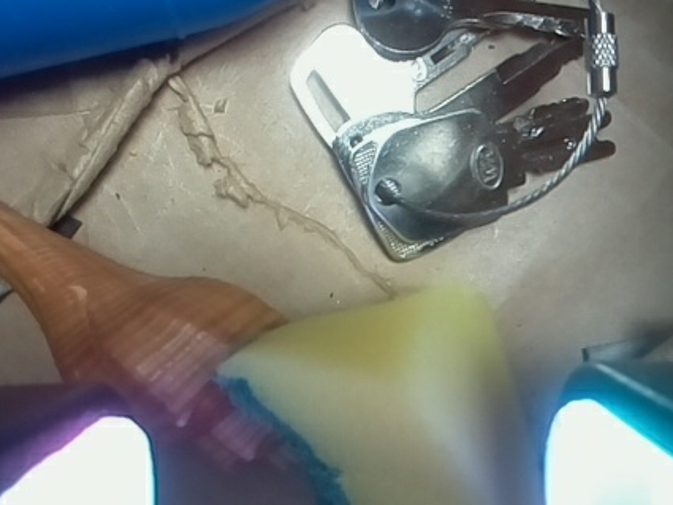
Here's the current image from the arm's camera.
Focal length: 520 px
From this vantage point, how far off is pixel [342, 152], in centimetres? 10.0 centimetres
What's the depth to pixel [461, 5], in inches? 4.0 inches
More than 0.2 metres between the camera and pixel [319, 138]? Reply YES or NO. NO
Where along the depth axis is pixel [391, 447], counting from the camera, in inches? 2.7 inches
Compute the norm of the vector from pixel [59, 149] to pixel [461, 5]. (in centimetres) 8.3 centimetres
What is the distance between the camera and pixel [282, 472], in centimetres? 10.0 centimetres
